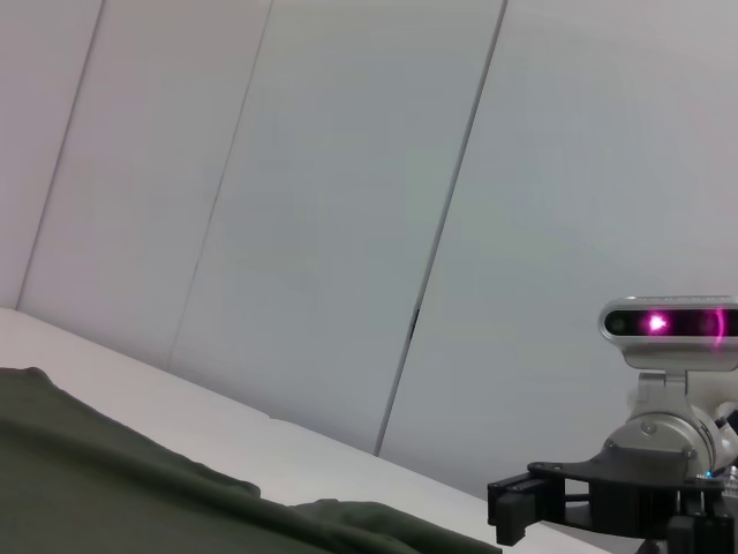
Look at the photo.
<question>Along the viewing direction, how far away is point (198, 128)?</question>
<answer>Its depth is about 113.3 centimeters.</answer>
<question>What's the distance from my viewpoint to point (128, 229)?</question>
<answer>116.0 centimeters from the camera.</answer>
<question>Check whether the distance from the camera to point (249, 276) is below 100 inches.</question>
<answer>Yes.</answer>
